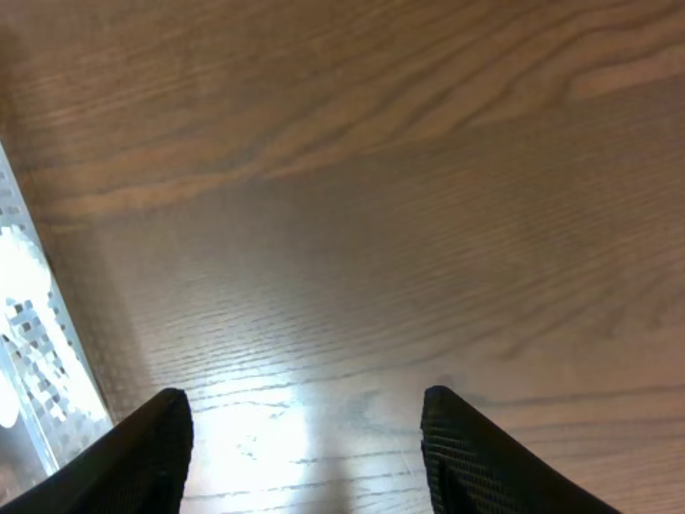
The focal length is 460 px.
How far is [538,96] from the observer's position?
1.113 feet

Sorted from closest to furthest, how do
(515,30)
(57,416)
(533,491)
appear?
(533,491), (57,416), (515,30)

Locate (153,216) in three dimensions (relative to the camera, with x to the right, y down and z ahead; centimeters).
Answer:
(-14.4, -3.1, 34.1)

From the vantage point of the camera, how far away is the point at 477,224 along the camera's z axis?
35.3 cm

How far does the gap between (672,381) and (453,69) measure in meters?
0.292

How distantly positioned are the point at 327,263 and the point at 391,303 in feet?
0.191

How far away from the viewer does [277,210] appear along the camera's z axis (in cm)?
34.4

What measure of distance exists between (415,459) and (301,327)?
0.144 m

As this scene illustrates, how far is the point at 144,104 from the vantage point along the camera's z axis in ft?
1.072

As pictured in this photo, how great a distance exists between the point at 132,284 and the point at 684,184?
416mm

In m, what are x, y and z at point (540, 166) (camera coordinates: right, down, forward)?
(0.141, -0.065, 0.348)

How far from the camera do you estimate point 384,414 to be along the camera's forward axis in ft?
1.233

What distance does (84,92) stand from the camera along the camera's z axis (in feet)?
1.059

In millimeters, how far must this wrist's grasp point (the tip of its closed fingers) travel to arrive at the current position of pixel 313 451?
311

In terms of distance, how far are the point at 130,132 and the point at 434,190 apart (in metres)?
0.229

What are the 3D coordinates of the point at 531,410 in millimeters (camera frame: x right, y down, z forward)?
(148, 121, 379)

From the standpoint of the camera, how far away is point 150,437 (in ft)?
0.233

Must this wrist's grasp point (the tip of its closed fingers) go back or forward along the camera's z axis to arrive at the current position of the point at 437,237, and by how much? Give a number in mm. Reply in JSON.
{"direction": "forward", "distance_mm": 259}

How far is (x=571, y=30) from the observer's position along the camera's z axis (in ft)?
1.092

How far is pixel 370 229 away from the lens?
1.148 feet

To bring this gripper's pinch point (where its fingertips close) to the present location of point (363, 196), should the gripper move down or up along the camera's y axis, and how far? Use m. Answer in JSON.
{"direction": "up", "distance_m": 0.079}

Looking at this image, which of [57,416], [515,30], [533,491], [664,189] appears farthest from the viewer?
[664,189]

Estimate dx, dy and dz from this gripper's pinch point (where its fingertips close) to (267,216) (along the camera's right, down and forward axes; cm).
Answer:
(-4.7, -6.5, 25.0)

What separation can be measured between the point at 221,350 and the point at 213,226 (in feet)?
0.325

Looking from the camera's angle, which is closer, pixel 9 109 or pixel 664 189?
pixel 9 109
